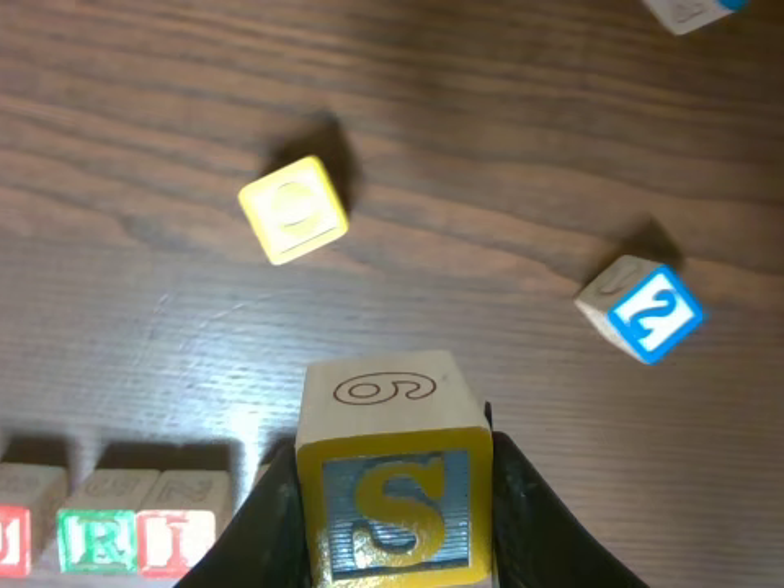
Q1. Tell me how wide the yellow-faced cube @ 288,201 is. In millimeters, please.
A1. 32 millimetres

Q2. What's the range from the camera to the yellow-faced cube @ 288,201 (millimeters)?
A2. 185 millimetres

Q3. Which has the larger depth value, the pale-sided cube @ 394,446 or the green cube @ 97,531?
A3. the green cube

